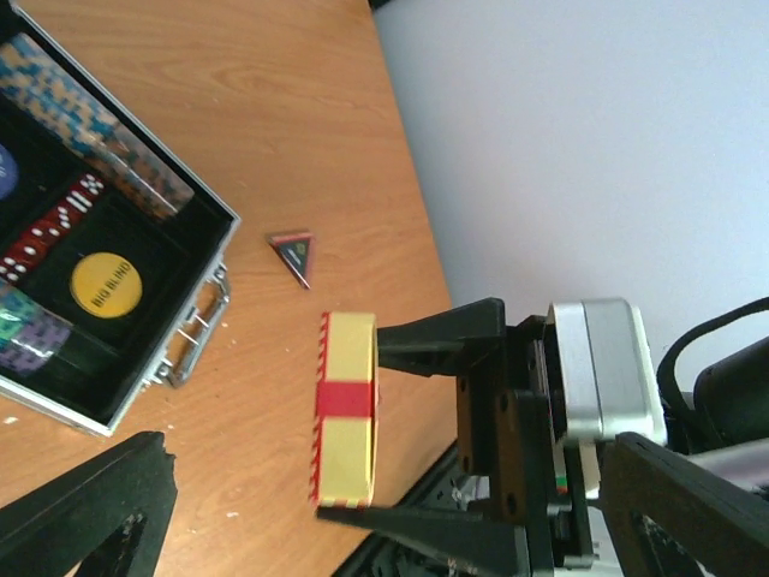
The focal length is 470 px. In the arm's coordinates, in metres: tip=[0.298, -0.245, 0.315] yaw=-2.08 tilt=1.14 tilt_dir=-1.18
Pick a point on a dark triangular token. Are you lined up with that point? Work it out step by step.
Dark triangular token: at (292, 245)
Where the gripper would land, going straight down: left of the picture
Offset right in the picture ≈ 0.219 m
Offset up in the picture ≈ 0.221 m
Picture right, in the arm's axes = (cos(yaw), sin(yaw)) = (cos(-2.08), sin(-2.08)) = (-0.487, -0.873)
Picture up, in the arm's axes = (-sin(yaw), cos(yaw)) = (0.873, -0.487)
Move = offset right · picture right + offset up · picture up = 0.219 · (-0.487, -0.873) + 0.221 · (0.873, -0.487) = (0.086, -0.299) m
Goal = tip + move = (0.298, -0.245) + (0.086, -0.299) = (0.384, -0.544) m
Distance to move = √(0.086² + (-0.299)²) = 0.311 m
Lined up (within 0.02 m)? 0.311 ≥ 0.02, so no
